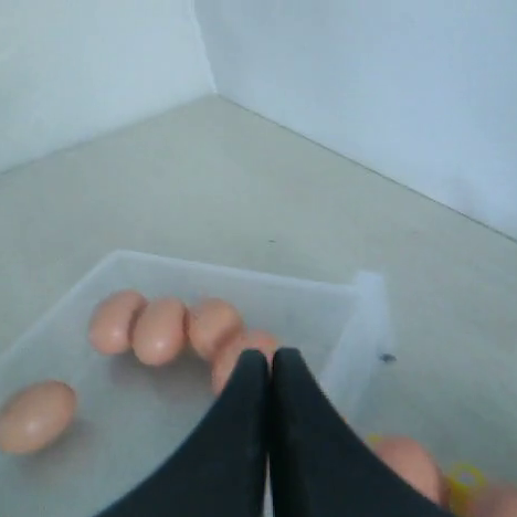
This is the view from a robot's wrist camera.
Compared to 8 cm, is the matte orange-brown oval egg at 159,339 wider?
nope
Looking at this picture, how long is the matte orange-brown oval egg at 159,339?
5.4 cm
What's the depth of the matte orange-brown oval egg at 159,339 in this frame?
40.3 cm
